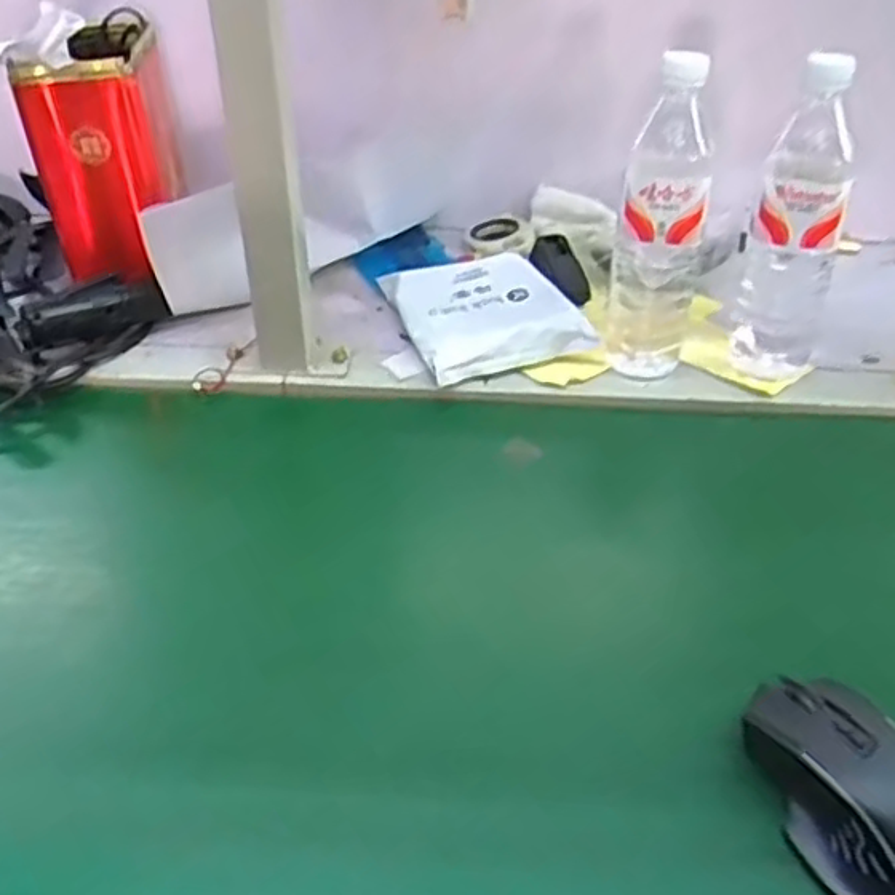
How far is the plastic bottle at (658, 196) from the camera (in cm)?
66.3
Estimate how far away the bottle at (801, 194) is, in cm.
67.0
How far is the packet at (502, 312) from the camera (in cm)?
76.1
